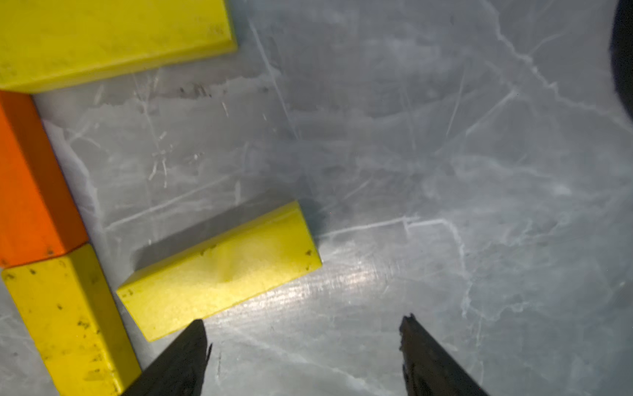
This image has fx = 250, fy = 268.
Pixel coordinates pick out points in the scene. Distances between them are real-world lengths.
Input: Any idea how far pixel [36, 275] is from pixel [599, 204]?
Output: Around 11.2 inches
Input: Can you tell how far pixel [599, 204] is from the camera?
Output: Around 5.8 inches
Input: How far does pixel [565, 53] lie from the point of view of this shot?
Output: Around 4.9 inches
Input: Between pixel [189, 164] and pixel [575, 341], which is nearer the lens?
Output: Pixel [189, 164]
